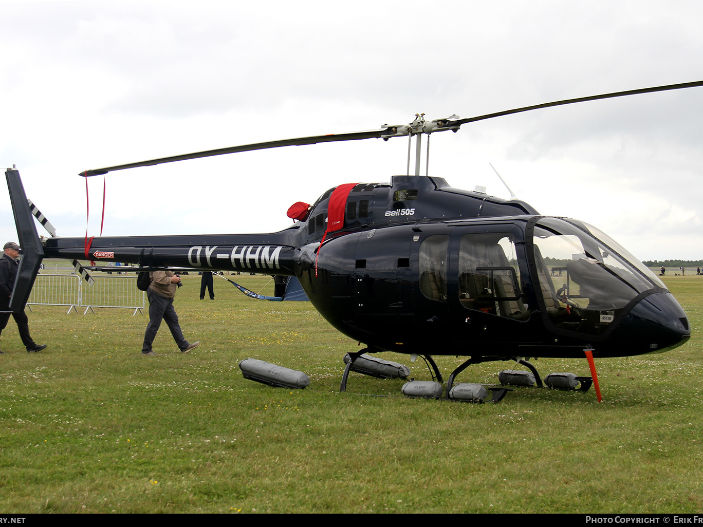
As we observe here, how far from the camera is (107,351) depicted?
12.9m

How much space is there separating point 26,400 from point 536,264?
7.34m

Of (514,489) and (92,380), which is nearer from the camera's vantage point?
(514,489)

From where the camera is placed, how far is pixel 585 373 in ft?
34.8

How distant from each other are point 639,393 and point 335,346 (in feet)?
23.2

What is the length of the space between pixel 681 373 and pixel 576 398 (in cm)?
316

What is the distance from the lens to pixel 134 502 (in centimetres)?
452

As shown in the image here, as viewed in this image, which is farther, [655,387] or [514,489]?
[655,387]

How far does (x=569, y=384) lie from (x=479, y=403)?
6.54 feet

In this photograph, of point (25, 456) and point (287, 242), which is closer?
point (25, 456)

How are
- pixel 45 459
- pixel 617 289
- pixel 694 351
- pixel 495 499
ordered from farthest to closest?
pixel 694 351
pixel 617 289
pixel 45 459
pixel 495 499

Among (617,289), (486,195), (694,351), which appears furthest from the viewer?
(694,351)

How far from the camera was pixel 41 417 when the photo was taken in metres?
7.04

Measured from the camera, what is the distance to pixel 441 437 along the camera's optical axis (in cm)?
642

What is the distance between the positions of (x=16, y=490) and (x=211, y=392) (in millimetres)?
3990

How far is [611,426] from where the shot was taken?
22.4ft

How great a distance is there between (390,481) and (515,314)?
363 cm

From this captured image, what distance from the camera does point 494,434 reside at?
6487 mm

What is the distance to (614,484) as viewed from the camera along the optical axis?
195 inches

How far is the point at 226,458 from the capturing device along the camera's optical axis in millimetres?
5636

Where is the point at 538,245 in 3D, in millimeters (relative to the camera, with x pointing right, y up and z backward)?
(2563, 250, -7811)

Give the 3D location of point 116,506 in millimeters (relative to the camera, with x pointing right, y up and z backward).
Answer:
(-1850, -1919, -4433)

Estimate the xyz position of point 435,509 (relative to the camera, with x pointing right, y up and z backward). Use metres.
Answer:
(0.65, -1.93, -4.46)
